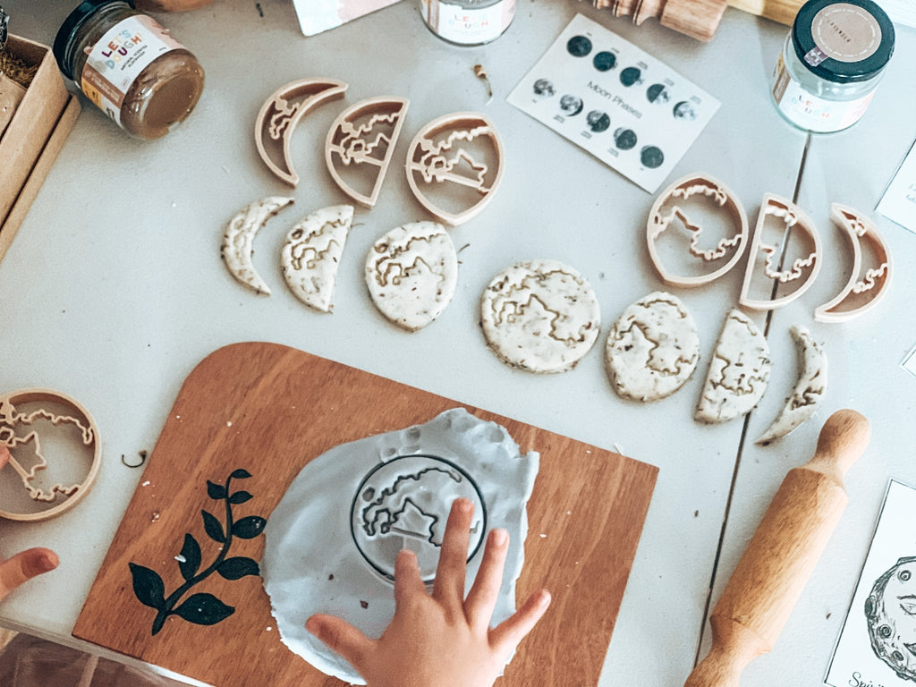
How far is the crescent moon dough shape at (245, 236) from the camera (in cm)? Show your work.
Opposite edges: (284, 196), (258, 294)
Real size across the view: about 9.2 cm
Size in pixels = sqrt((284 - 258)^2 + (294 - 196)^2) = 101 px
Focal length: about 820 px
Depth = focal length * real size / size in pixels = 820 * 9.2 / 101 = 74.7 cm
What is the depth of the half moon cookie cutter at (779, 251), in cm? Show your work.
Opposite edges: (784, 198), (759, 310)
Real size across the view: about 10.5 cm
Size in pixels = sqrt((784 - 759)^2 + (310 - 198)^2) = 115 px
Depth = focal length * real size / size in pixels = 820 * 10.5 / 115 = 74.9 cm
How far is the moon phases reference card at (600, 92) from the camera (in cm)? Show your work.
Opposite edges: (542, 54), (689, 148)
Real size across the view: about 17.2 cm
Size in pixels = sqrt((689 - 542)^2 + (148 - 54)^2) = 174 px
Depth = focal length * real size / size in pixels = 820 * 17.2 / 174 = 81.1 cm
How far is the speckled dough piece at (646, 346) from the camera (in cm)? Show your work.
Opposite edges: (652, 292), (652, 401)
Real size across the view: about 9.5 cm
Size in pixels = 401 - 292 = 109 px
Depth = focal length * real size / size in pixels = 820 * 9.5 / 109 = 71.5 cm
